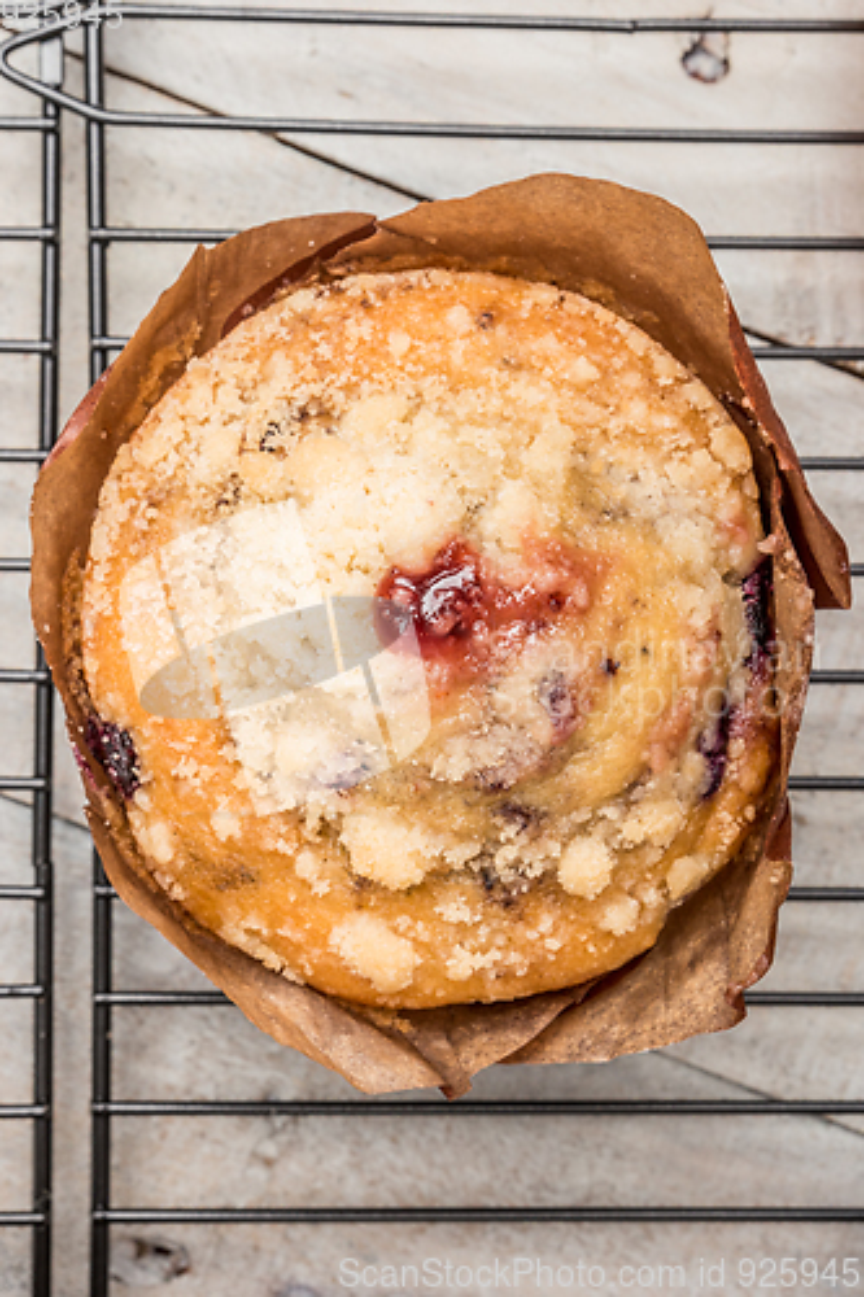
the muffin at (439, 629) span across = 0.088 m.
